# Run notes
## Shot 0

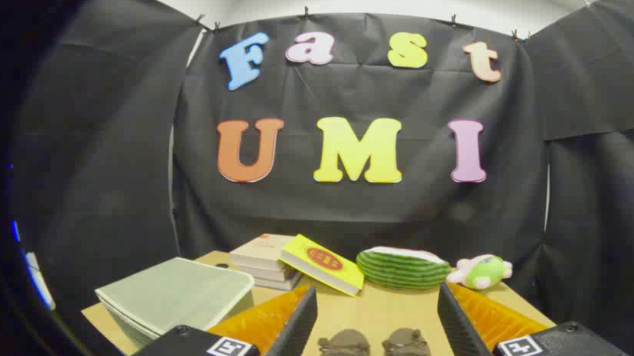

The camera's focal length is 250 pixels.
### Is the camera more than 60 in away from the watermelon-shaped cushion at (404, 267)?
no

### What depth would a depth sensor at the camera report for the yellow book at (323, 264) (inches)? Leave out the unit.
27.3

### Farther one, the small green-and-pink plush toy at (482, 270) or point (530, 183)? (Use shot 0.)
point (530, 183)

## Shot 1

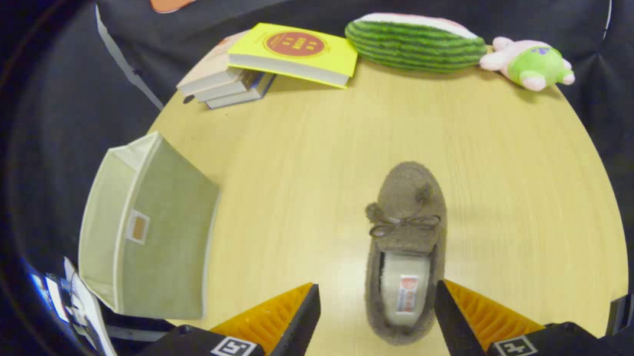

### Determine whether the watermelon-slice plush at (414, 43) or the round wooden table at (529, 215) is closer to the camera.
round wooden table

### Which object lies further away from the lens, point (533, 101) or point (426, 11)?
point (426, 11)

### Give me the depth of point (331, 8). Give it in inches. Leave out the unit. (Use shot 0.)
42.8

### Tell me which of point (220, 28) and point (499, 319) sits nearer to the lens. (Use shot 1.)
point (499, 319)

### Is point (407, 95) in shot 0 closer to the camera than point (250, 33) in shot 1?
no

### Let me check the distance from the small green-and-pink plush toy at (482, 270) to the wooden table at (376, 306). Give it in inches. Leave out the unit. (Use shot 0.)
12.8

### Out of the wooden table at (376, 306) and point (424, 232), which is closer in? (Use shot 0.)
wooden table at (376, 306)

